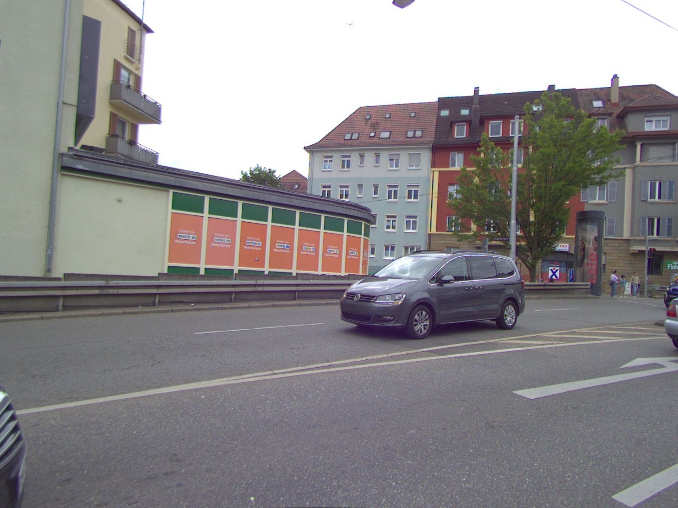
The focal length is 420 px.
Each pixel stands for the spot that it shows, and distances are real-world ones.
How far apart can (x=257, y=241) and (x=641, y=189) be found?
40.0 m

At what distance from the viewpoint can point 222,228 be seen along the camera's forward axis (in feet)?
44.8

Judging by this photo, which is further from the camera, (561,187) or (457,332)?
(561,187)

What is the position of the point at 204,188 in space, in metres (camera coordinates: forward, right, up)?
(13.25, -4.34, 2.03)

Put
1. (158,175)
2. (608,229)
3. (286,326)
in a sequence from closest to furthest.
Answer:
(286,326) → (158,175) → (608,229)

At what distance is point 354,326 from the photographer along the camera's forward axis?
862 centimetres

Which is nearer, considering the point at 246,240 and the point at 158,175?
the point at 158,175

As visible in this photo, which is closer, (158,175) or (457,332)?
(457,332)

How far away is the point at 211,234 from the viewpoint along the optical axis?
13420 mm

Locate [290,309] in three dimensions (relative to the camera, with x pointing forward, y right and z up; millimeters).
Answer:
(10794, -1279, -1393)

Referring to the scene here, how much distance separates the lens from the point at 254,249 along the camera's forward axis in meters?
14.4

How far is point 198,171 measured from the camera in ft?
43.1

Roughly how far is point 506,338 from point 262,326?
182 inches

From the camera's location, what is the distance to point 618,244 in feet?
133

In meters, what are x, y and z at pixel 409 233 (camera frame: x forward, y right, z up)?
(45.69, 7.66, 2.12)

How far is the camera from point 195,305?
10.7 meters

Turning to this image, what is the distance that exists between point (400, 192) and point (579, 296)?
2733 centimetres

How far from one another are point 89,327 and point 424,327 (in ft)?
20.6

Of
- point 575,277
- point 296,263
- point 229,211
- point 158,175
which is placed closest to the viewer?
point 158,175

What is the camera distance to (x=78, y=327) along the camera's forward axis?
24.2 feet

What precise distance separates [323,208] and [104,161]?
7.79m

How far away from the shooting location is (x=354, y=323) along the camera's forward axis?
8888 mm

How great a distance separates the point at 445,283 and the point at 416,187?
127 feet
